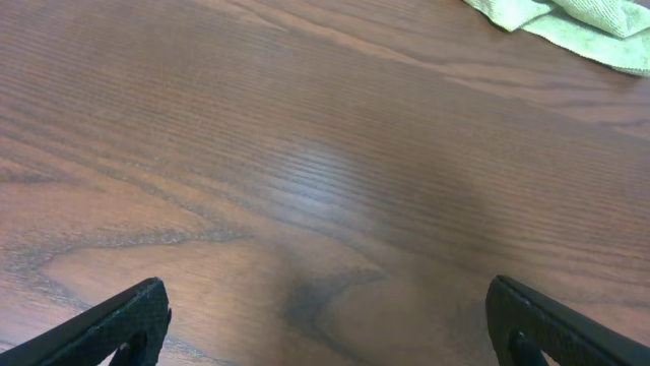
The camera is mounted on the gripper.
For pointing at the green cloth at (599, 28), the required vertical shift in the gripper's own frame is up.
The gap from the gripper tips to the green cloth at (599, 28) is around 17.4 inches.
